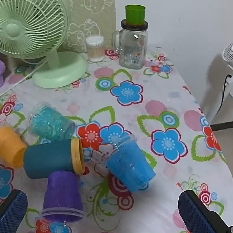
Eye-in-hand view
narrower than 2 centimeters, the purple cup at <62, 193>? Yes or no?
no
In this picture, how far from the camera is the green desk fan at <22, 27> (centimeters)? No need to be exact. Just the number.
28
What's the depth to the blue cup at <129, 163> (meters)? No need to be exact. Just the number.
0.29
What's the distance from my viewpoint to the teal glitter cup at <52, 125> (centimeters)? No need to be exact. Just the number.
35
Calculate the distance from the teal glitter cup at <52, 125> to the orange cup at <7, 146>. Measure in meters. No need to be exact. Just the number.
0.10
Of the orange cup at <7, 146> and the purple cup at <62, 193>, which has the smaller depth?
purple cup
